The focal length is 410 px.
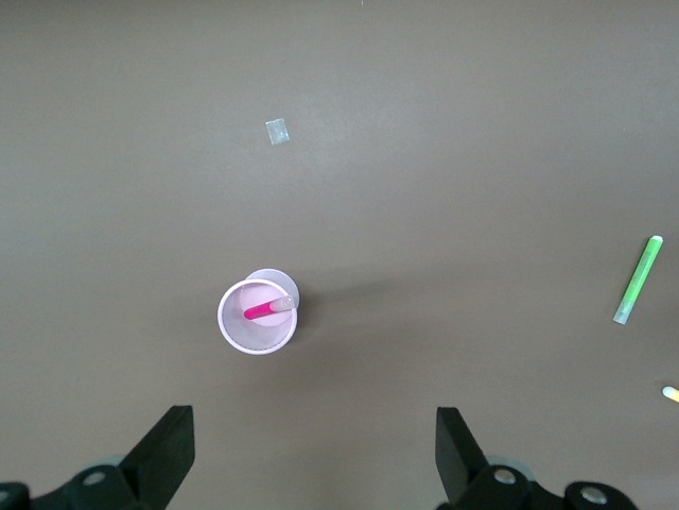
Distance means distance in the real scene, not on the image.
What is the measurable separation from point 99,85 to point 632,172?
0.716 metres

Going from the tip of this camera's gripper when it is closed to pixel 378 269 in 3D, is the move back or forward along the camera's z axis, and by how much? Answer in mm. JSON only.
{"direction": "forward", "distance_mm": 402}

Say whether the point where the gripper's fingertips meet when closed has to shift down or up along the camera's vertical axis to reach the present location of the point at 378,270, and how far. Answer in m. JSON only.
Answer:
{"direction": "up", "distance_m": 0.047}

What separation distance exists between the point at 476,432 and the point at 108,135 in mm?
659

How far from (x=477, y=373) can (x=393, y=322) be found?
148 mm

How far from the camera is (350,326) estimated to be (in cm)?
57.8

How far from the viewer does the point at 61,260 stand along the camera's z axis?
21.69 inches

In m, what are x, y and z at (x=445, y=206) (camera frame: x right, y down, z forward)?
(0.139, -0.072, 0.557)

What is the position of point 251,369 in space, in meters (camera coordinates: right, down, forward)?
(-0.129, 0.155, 0.582)

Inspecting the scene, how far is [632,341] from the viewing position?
59.4cm

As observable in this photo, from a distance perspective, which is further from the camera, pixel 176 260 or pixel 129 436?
pixel 129 436

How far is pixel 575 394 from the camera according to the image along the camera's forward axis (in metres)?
0.604

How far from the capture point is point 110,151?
1.745 feet

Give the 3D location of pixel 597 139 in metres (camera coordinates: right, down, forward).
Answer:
(0.344, -0.161, 0.549)

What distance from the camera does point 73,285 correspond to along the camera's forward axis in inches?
21.91

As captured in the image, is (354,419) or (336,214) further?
(354,419)

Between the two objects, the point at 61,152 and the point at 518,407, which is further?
the point at 518,407

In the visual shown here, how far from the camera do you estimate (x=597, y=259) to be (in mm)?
574

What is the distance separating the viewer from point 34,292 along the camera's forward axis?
1.825 ft

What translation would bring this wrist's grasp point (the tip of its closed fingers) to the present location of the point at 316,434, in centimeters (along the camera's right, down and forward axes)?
(-2.8, 19.3, 43.6)

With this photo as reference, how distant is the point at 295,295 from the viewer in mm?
544

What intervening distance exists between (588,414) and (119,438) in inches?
27.27

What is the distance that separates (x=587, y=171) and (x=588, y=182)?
14 mm

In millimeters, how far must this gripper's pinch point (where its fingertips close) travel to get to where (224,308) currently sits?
337

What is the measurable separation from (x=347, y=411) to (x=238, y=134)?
1.359ft
